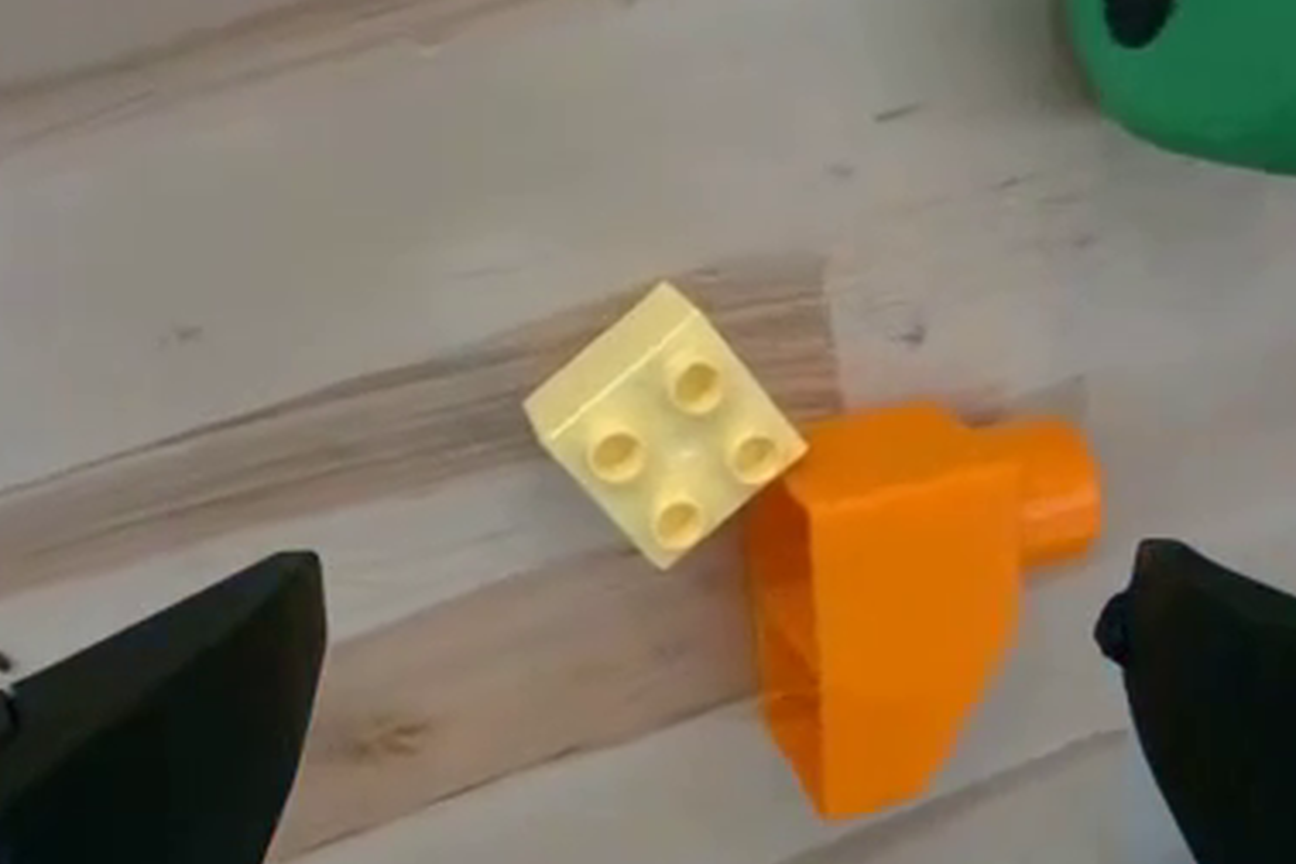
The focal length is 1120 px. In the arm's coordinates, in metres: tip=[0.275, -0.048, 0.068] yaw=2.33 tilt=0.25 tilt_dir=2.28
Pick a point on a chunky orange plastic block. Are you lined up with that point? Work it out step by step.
Chunky orange plastic block: at (886, 594)
Spot straight below the gripper: (576, 374)
Gap right in the picture ≈ 0.046 m
Gap up in the picture ≈ -0.036 m
Picture right, in the arm's axes = (cos(yaw), sin(yaw)) = (cos(2.33), sin(2.33)) = (-0.688, 0.725)
Picture up, in the arm's axes = (-sin(yaw), cos(yaw)) = (-0.725, -0.688)
Move = gap right × picture right + gap up × picture up = 0.046 × (-0.688, 0.725) + (-0.036) × (-0.725, -0.688) = (-0.006, 0.058) m
Target = tip + move = (0.275, -0.048) + (-0.006, 0.058) = (0.269, 0.010) m
Distance to move = √((-0.006)² + 0.058²) = 0.058 m
Lined up (within 0.02 m)? 0.058 ≥ 0.02, so no
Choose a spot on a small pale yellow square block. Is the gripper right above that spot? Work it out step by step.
Small pale yellow square block: at (663, 423)
Spot straight below the gripper: (576, 374)
Gap right in the picture ≈ 0.012 m
Gap up in the picture ≈ -0.007 m
Picture right, in the arm's axes = (cos(yaw), sin(yaw)) = (cos(2.33), sin(2.33)) = (-0.688, 0.725)
Picture up, in the arm's axes = (-sin(yaw), cos(yaw)) = (-0.725, -0.688)
Move = gap right × picture right + gap up × picture up = 0.012 × (-0.688, 0.725) + (-0.007) × (-0.725, -0.688) = (-0.003, 0.014) m
Target = tip + move = (0.275, -0.048) + (-0.003, 0.014) = (0.272, -0.034) m
Distance to move = √((-0.003)² + 0.014²) = 0.014 m
Lined up (within 0.02 m)? 0.014 < 0.02, so yes
